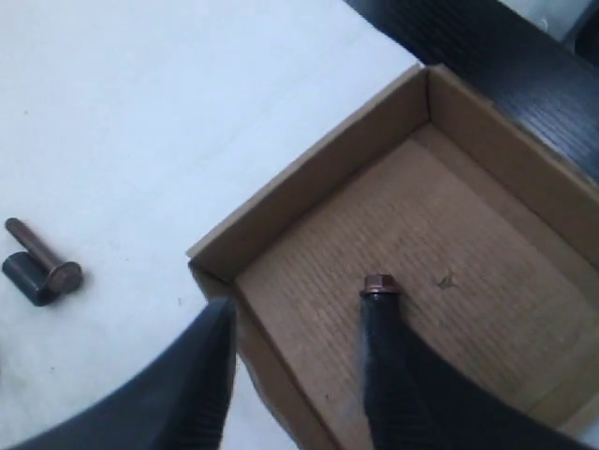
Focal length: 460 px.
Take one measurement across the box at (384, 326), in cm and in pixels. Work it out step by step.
Real span ~ 17.0 cm
Edges: (274, 414), (579, 173)
Apparent span = sqrt((579 - 274)**2 + (414 - 173)**2) = 389 px
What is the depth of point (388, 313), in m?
0.107
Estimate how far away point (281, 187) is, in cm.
23.5
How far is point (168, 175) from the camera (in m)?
0.301
